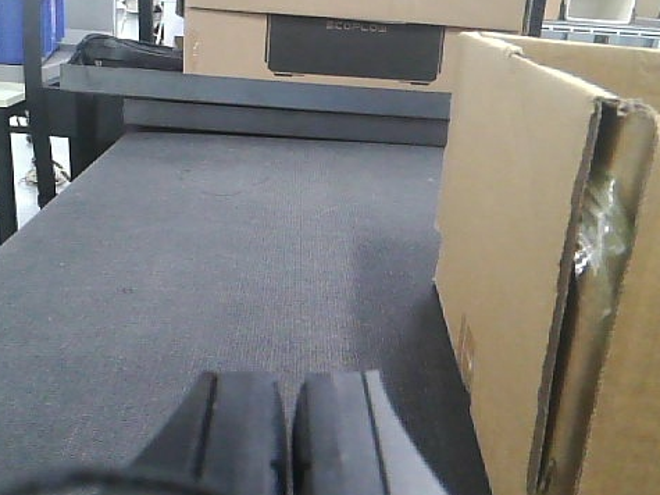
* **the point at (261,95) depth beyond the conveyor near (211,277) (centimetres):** 38
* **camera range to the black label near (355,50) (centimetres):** 93
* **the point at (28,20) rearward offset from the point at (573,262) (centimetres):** 99
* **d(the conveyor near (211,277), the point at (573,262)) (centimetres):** 35
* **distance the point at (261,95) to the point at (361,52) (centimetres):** 15
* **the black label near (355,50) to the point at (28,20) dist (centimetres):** 67
